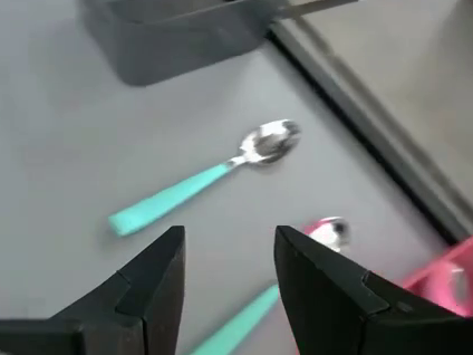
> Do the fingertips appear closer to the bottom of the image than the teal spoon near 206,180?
Yes.
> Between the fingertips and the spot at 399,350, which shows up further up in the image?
The fingertips.
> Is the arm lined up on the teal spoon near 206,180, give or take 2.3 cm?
No.
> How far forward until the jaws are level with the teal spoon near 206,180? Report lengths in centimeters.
20 cm.
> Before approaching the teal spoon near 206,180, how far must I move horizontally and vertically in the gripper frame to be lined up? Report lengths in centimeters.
Left 1 cm, down 5 cm.
